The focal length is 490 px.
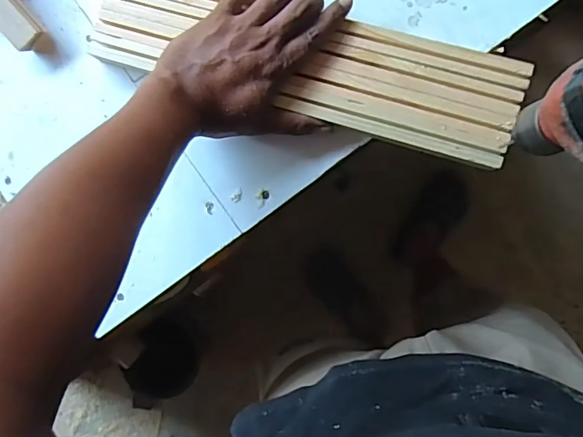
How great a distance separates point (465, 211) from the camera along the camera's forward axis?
127.1 cm

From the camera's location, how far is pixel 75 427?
1313 millimetres

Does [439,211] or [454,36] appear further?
[439,211]

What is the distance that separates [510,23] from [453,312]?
0.452 metres

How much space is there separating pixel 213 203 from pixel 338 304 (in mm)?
877

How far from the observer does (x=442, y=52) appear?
0.384 m

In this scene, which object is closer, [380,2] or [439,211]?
[380,2]

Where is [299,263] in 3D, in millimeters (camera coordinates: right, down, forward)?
(14, 105, 1235)

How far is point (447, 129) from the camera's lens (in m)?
0.387

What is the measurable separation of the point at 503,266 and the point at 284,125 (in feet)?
3.420

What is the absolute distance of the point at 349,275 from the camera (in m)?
1.254

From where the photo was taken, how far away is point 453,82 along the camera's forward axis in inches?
15.12

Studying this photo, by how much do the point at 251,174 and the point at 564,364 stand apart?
343mm

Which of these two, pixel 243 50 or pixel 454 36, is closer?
pixel 243 50

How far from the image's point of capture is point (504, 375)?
0.462m

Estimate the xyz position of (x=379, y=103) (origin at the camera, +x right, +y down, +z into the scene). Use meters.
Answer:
(0.067, -0.092, 0.388)

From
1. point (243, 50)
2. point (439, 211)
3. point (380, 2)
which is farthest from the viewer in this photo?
point (439, 211)

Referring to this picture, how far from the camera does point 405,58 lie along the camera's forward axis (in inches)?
15.11

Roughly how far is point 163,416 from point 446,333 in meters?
0.997

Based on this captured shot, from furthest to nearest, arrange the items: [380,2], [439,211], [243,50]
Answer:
1. [439,211]
2. [380,2]
3. [243,50]

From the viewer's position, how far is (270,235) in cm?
121.7

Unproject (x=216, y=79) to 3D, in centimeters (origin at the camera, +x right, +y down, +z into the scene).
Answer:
(-5.6, -10.5, 35.5)

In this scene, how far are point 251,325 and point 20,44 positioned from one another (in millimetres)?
963
